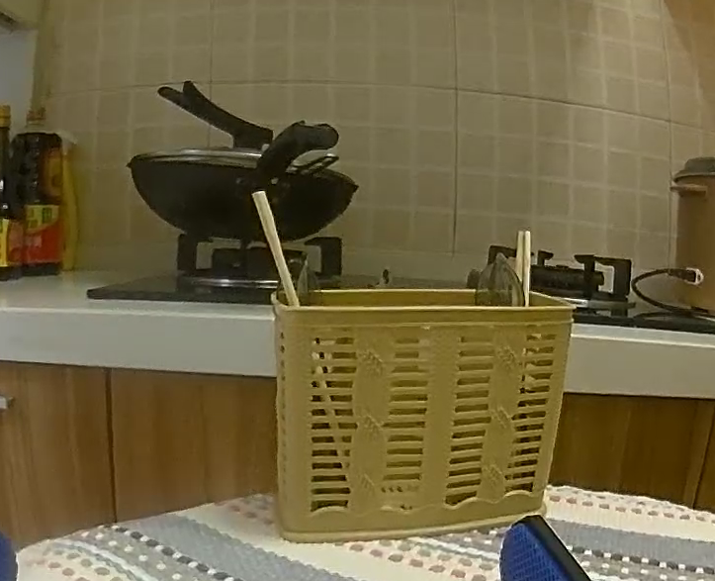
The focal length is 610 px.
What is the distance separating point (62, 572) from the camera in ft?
0.923

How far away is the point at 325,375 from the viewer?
1.120ft

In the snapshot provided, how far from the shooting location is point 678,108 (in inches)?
43.03

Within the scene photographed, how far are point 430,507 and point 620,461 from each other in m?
0.281

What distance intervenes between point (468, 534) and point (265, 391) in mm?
223

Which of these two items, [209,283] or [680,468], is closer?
[680,468]

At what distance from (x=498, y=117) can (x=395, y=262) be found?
34.0 centimetres

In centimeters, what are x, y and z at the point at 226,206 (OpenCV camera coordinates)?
(-15.5, -10.3, 72.0)

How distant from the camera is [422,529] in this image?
36.4 cm

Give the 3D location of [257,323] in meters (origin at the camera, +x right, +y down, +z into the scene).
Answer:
(-0.083, 0.027, 0.501)

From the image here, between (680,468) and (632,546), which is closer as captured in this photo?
(632,546)

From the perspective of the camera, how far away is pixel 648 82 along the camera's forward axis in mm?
1088

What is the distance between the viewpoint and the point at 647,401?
21.10 inches

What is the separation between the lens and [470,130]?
1.091 metres

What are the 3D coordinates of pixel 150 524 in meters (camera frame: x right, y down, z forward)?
(-0.129, 0.147, 0.349)

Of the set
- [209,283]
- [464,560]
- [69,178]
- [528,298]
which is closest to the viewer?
[464,560]

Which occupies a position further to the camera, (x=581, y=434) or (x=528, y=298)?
(x=581, y=434)

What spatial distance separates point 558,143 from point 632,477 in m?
0.724

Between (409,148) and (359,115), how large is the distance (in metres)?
0.109

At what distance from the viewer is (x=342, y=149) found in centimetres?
108.8

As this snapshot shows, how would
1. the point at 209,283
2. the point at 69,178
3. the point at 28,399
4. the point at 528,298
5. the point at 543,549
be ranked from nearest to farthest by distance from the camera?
1. the point at 543,549
2. the point at 528,298
3. the point at 28,399
4. the point at 209,283
5. the point at 69,178

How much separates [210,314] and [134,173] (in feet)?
1.088

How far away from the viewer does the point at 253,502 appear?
39.8 centimetres
